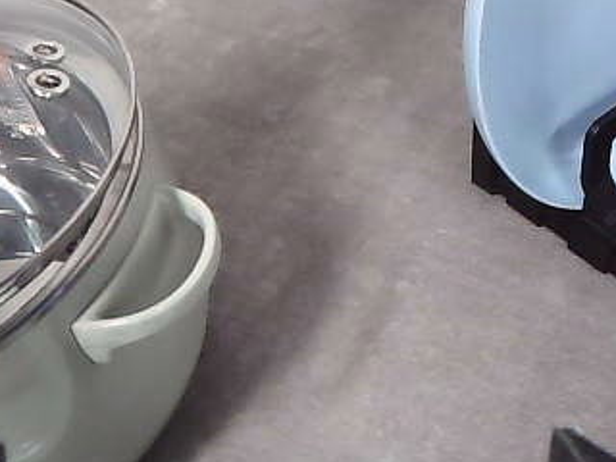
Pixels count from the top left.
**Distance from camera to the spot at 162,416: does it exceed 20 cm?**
Yes.

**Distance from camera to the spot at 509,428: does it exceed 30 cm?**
Yes.

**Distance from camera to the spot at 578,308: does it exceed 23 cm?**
Yes.

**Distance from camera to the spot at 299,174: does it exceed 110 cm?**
No.

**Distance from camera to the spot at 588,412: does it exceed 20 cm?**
Yes.

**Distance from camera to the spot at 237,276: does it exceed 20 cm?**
Yes.

